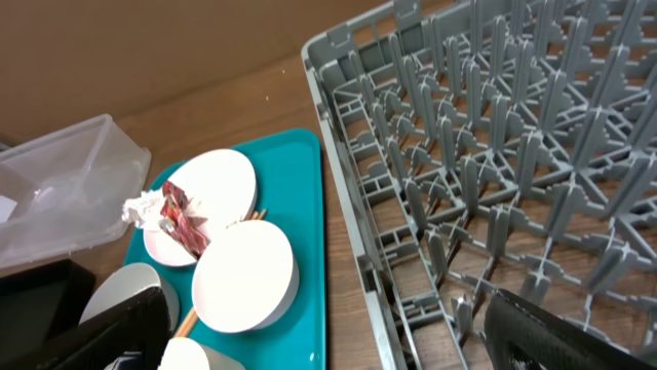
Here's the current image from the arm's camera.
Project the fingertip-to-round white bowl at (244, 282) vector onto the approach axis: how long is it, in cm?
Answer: 22.9
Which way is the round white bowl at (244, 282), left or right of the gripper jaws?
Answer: left
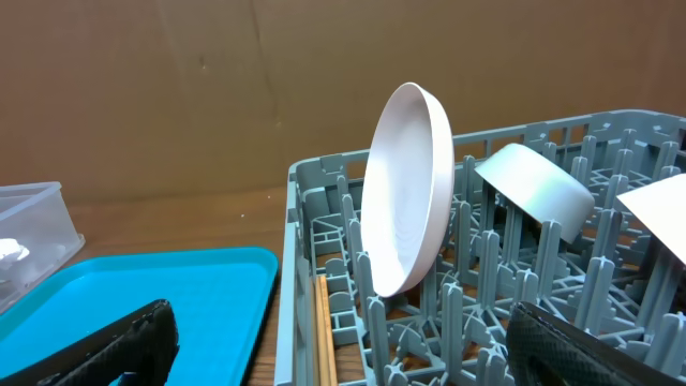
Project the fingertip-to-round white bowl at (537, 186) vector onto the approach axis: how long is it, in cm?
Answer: 21.2
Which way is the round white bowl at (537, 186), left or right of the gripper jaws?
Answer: right
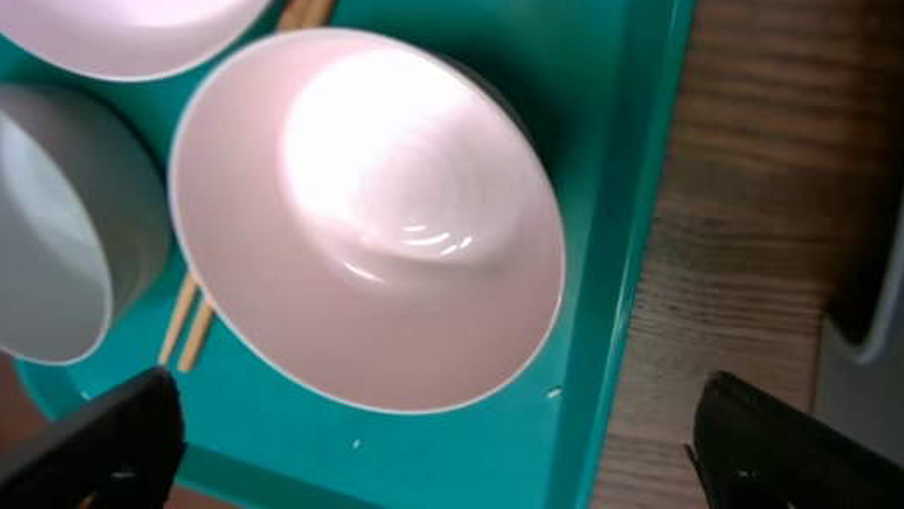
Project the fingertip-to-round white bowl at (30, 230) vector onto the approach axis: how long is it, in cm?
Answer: 15.6
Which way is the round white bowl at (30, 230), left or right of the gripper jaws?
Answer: left
